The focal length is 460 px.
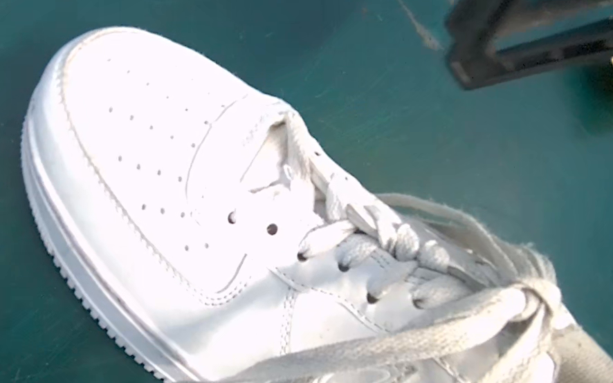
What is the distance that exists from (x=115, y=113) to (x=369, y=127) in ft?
0.510

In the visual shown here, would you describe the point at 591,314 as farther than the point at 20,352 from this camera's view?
Yes

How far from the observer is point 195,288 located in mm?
156

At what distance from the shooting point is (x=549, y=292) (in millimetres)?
132

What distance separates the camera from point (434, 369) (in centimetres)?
13.5

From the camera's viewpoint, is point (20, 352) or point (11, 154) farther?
point (11, 154)

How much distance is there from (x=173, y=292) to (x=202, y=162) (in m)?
0.044

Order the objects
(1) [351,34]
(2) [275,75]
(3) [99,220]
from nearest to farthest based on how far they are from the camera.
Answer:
(3) [99,220] < (2) [275,75] < (1) [351,34]

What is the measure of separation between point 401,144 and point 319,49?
0.234 feet

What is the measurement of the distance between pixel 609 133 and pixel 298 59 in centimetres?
26.6

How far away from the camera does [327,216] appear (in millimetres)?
167

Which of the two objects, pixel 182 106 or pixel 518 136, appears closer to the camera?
pixel 182 106

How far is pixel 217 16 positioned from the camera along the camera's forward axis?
25.8cm

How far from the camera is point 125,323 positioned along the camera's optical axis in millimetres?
161

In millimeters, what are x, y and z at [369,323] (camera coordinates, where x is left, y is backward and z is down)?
(-19, -147, 40)

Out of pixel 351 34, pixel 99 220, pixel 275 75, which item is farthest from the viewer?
pixel 351 34

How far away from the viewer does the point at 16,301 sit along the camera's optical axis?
0.549ft

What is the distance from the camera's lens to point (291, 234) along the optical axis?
0.164 meters

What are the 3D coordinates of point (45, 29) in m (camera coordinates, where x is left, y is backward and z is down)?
(0.121, -0.213, -0.069)

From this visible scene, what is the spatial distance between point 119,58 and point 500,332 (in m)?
0.152

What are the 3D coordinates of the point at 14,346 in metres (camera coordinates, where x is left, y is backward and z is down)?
(0.110, -0.162, 0.055)

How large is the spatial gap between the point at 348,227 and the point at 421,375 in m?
0.052

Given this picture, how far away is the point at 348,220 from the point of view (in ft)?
0.538
